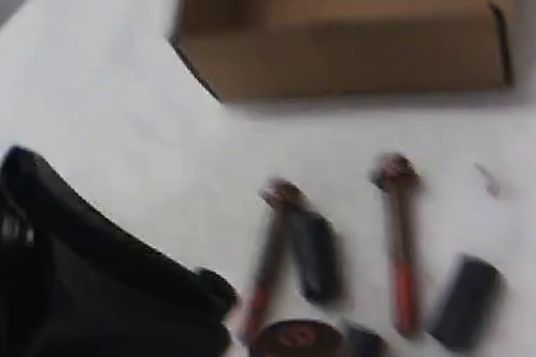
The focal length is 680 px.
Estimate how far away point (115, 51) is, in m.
0.386
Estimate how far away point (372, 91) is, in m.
0.317
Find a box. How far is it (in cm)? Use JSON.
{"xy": [405, 46], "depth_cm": 28.4}
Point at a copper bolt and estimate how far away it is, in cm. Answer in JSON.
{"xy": [396, 177], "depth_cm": 29.5}
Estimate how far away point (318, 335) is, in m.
0.101
